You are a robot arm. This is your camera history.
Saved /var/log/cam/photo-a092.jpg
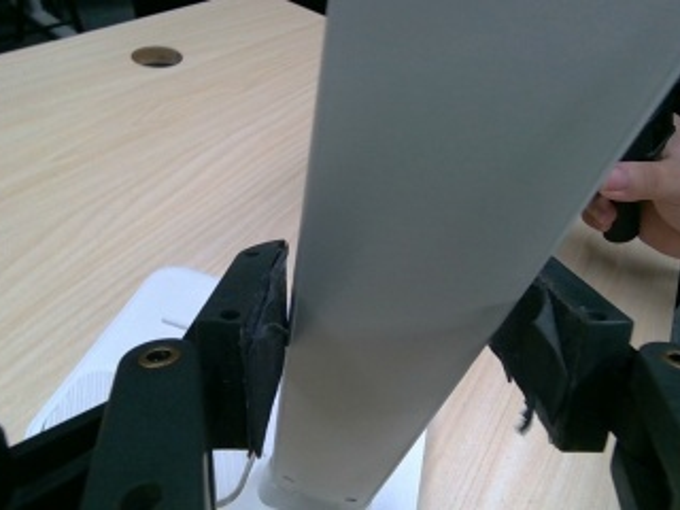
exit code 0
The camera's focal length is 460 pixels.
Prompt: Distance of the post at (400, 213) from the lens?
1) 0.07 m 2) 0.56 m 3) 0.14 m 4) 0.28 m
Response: 1

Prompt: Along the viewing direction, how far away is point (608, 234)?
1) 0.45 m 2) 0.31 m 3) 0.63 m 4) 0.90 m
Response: 2

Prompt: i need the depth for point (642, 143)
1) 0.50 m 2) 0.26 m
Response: 2

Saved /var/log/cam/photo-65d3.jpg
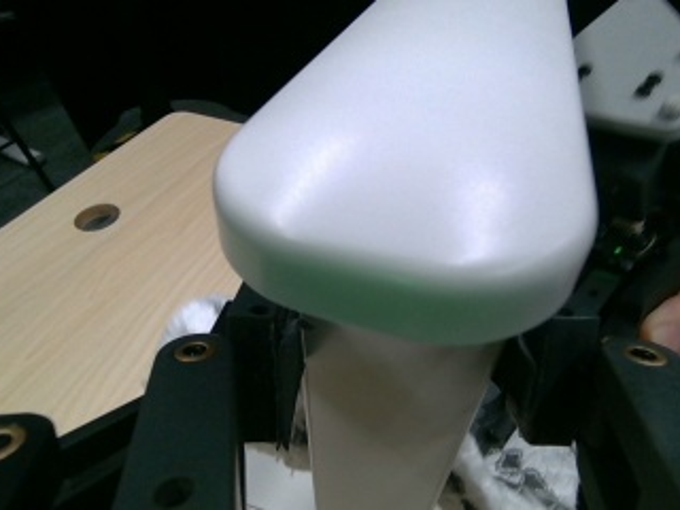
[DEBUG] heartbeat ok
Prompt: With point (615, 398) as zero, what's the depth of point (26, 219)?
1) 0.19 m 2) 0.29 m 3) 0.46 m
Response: 3

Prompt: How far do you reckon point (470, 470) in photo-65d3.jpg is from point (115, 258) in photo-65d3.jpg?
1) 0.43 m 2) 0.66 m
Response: 1

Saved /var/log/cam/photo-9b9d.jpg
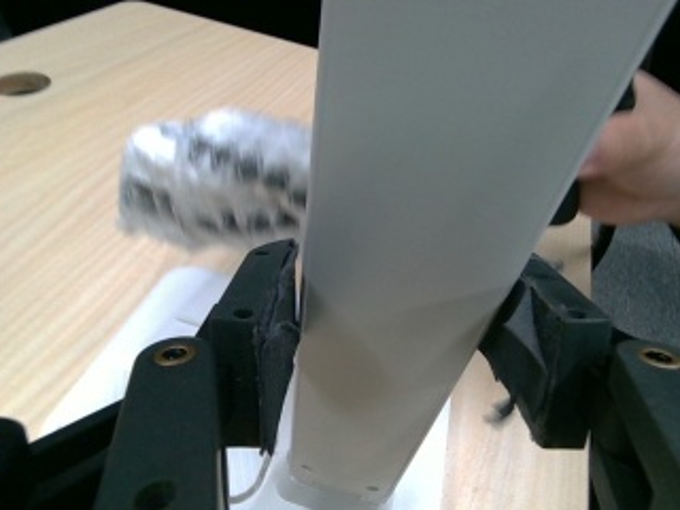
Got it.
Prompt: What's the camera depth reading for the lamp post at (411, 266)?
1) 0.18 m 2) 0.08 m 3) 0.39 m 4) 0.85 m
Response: 2

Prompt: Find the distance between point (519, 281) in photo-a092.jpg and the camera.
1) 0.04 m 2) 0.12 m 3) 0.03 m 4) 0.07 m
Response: 4

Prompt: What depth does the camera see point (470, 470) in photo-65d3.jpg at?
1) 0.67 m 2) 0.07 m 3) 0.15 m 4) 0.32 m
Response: 3

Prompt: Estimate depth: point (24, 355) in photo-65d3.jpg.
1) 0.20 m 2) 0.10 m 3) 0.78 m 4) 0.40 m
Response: 4

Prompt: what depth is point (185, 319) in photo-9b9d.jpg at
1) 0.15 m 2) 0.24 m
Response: 2

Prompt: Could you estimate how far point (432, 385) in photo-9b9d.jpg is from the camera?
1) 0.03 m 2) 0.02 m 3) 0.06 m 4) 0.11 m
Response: 4

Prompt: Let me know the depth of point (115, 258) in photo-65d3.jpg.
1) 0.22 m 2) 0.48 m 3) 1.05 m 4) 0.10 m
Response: 2

